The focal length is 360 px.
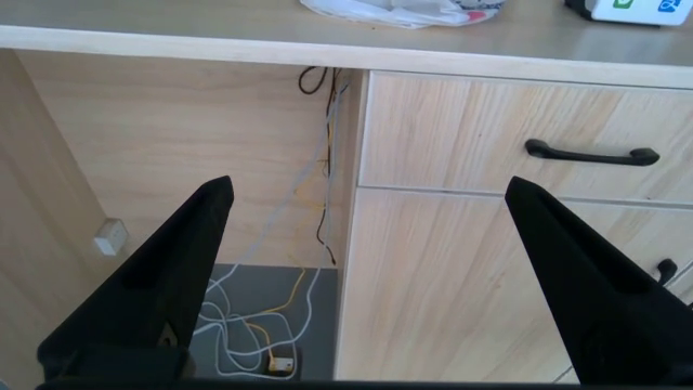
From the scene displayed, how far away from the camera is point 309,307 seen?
3.763 feet

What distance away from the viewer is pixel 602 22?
1.293 feet

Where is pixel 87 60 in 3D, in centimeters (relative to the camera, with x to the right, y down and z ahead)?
(-57.8, -31.4, 80.0)

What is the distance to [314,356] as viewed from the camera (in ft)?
3.45

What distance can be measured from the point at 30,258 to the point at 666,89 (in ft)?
3.96

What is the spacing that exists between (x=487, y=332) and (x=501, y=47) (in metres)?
0.47

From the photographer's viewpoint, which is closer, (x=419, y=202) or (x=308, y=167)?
(x=419, y=202)

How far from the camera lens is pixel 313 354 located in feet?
3.46

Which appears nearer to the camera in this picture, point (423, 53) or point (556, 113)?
point (423, 53)

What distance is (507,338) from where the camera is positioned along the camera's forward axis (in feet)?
2.00

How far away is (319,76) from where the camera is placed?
81.4cm

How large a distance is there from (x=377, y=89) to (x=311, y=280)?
97.3cm

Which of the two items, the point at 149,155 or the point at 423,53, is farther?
the point at 149,155

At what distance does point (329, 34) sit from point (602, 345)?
302 millimetres

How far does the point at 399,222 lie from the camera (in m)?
0.43

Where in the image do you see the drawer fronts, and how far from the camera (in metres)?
(487, 119), 0.335 metres

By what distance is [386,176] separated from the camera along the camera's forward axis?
0.38m

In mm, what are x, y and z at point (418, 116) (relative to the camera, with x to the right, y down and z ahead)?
(68, -78, 334)
